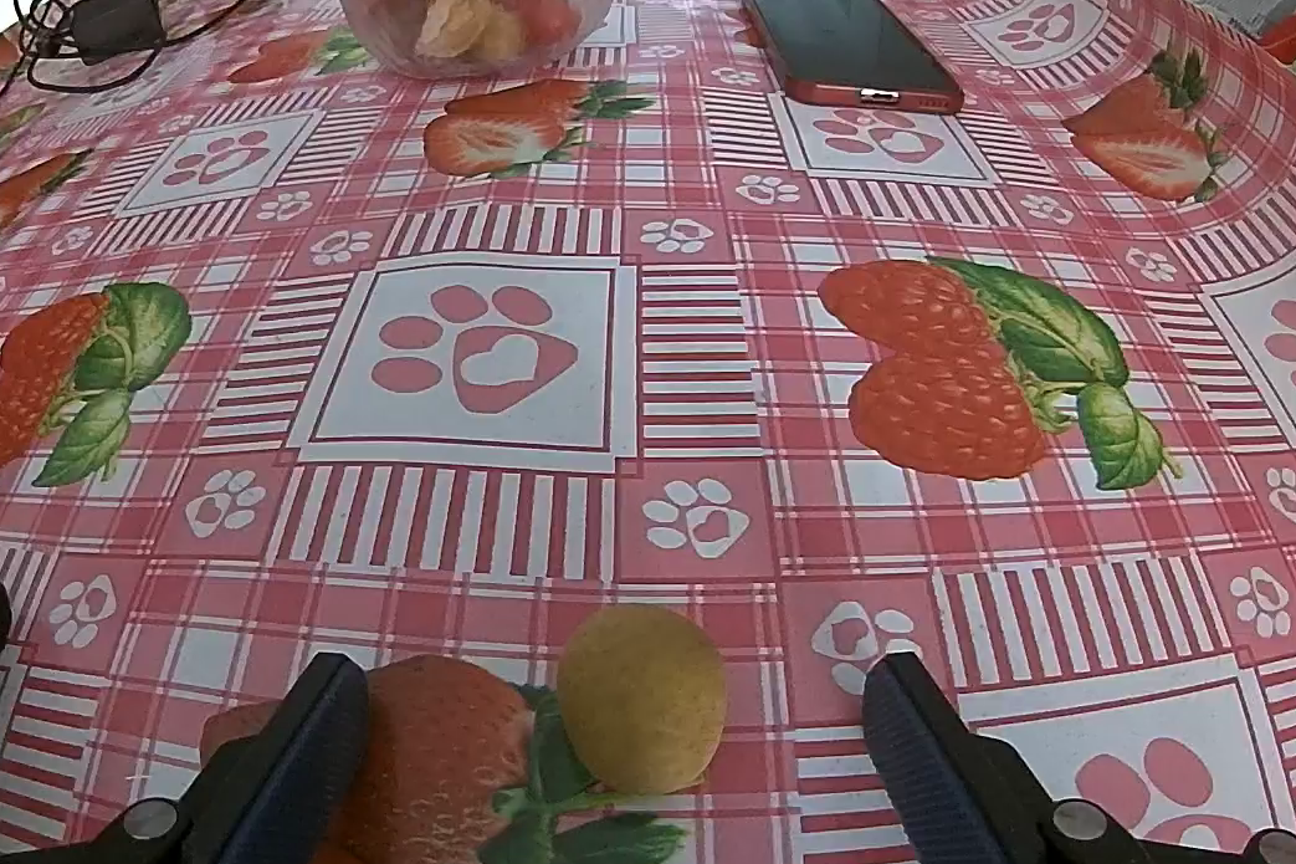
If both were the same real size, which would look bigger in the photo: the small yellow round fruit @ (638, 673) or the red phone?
the small yellow round fruit
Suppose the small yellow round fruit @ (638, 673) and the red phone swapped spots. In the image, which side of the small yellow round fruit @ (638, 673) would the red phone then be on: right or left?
left
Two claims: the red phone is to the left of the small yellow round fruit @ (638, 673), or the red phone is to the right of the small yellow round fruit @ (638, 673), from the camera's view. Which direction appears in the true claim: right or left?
right
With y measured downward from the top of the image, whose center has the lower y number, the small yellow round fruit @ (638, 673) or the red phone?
the red phone
